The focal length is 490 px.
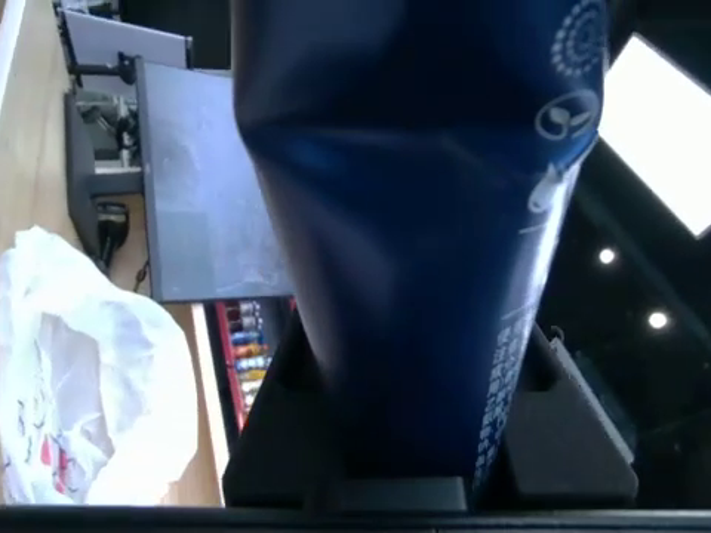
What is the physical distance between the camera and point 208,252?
0.879m

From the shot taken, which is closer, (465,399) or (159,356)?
(465,399)

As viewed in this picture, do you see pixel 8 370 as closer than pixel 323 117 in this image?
No

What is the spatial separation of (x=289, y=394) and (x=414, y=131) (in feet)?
0.170

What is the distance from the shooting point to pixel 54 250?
42.9 cm

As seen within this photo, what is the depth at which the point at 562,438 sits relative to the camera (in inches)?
2.79

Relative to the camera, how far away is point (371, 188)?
0.049 m

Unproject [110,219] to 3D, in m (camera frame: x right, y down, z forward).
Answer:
(-0.480, -0.092, 0.973)

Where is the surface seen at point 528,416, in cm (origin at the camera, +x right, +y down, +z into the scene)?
(2.7, 2.3, 7.5)

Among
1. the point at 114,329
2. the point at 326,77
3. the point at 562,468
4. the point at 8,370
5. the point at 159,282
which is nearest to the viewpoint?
the point at 326,77

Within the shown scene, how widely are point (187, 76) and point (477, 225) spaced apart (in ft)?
3.505

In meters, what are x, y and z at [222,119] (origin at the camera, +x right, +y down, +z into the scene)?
(-0.262, -0.294, 0.981)

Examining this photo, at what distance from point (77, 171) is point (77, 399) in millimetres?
404

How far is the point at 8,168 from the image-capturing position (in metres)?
0.465

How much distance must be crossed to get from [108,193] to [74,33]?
0.427 meters

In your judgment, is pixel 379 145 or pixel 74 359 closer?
pixel 379 145

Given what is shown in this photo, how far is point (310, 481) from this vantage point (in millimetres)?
67

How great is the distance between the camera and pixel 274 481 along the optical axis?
0.068 meters

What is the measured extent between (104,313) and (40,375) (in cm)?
13.6

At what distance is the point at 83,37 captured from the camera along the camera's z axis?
104.7 centimetres

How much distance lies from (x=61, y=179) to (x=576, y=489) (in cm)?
82.0

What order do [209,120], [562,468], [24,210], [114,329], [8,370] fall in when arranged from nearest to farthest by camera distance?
[562,468] → [8,370] → [24,210] → [114,329] → [209,120]

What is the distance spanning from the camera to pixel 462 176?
0.154ft
